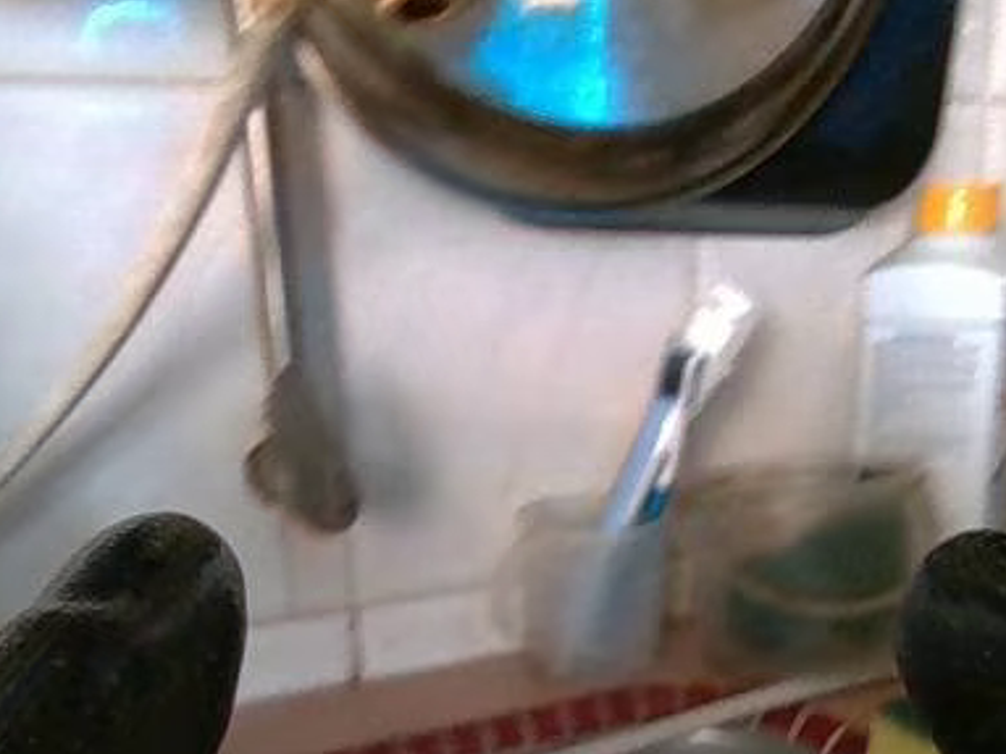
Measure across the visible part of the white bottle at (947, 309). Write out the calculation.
Physical span ~ 14.1 cm
Edges: (927, 480), (962, 185)
Apparent span = sqrt((962 - 927)**2 + (480 - 185)**2) = 297 px
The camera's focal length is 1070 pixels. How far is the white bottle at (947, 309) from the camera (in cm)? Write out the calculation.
Distance from the camera = focal length * physical span / apparent span = 1070 * 14.1 / 297 = 50.8 cm
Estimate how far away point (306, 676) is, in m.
0.499
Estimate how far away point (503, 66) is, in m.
0.405
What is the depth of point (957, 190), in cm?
50.5
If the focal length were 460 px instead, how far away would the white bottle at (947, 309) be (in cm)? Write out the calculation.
Distance from the camera = focal length * physical span / apparent span = 460 * 14.1 / 297 = 21.8 cm
